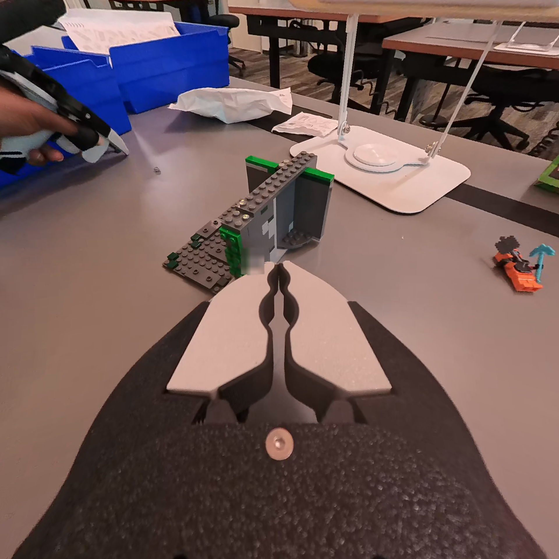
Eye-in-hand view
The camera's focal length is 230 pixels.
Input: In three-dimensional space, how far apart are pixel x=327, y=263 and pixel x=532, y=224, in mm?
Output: roughly 240 millimetres
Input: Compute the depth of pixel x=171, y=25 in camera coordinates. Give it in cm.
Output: Estimated at 60.1 centimetres.
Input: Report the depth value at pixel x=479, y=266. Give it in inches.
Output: Estimated at 8.9 inches.
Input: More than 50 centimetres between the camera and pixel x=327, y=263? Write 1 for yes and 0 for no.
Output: 0
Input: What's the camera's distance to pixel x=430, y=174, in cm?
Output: The depth is 32.0 centimetres.
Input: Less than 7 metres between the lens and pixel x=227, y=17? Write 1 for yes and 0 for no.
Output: 1
